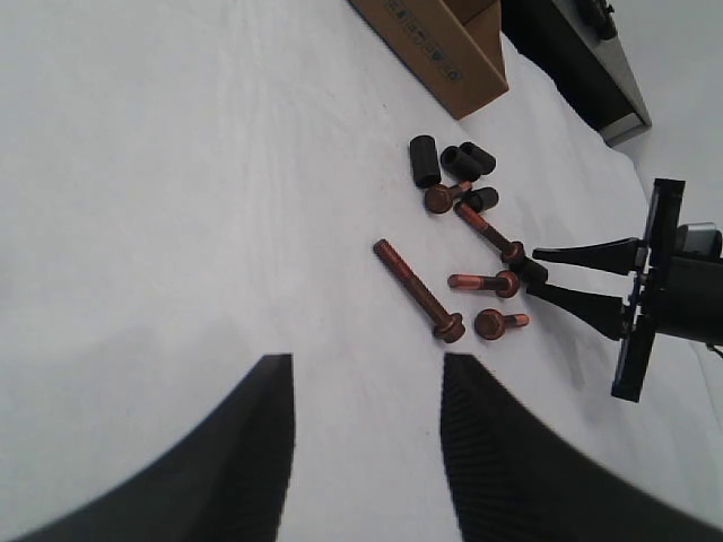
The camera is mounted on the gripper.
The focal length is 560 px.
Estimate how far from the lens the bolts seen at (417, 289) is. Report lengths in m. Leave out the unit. 0.315
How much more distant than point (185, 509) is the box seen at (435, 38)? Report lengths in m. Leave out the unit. 0.344
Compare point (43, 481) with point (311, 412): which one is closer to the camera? point (43, 481)
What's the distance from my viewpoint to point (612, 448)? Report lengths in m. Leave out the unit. 0.448
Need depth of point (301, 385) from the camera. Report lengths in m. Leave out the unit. 0.234
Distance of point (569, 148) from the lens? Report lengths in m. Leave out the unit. 0.700
